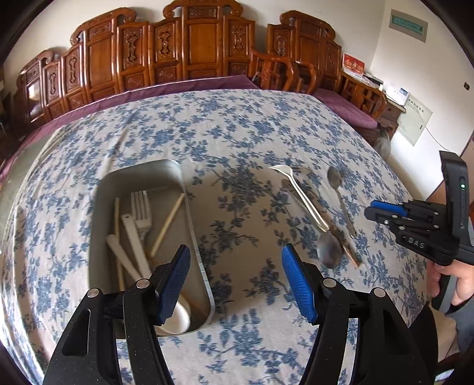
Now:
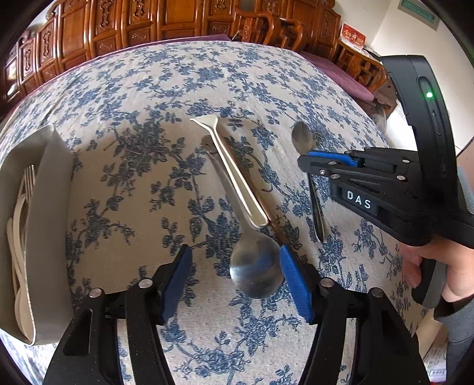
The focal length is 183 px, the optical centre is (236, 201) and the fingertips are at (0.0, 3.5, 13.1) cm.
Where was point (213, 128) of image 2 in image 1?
[291, 176]
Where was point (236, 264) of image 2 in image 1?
[320, 249]
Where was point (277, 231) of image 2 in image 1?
[333, 233]
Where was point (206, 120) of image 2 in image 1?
[284, 170]
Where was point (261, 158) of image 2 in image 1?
[317, 193]
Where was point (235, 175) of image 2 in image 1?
[309, 204]
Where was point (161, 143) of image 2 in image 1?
[256, 183]
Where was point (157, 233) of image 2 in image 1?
[273, 238]
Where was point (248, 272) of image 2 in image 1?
[327, 252]
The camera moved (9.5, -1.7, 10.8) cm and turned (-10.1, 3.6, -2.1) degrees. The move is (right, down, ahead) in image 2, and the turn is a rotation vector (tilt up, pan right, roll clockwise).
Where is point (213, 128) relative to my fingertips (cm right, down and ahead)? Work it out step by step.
Same point in image 1: (291, 176)
Lens distortion: too large to triangulate
Estimated depth ≈ 17.0 cm
Right of the camera ≈ -2.3 cm
Down from the camera ≈ -7.2 cm
From the fingertips = (right, down, depth) - fingertips = (-2.3, -7.2, 17.0) - (0.0, 3.5, 13.1) = (-2.3, -10.7, 3.9) cm
Between the fingers? no
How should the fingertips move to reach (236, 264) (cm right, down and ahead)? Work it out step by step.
Same point in image 1: (320, 249)
Lens distortion: too large to triangulate
Estimated depth ≈ 12.1 cm
Right of the camera = (x - centre x) * depth / focal length = (236 - 236) * 12.1 / 183 = 0.0 cm
Down from the camera = (y - centre y) * depth / focal length = (264 - 201) * 12.1 / 183 = 4.2 cm
From the fingertips = (right, down, depth) - fingertips = (0.0, 4.2, 12.1) - (0.0, 3.5, 13.1) = (0.0, 0.7, -1.0) cm
Between the fingers? yes
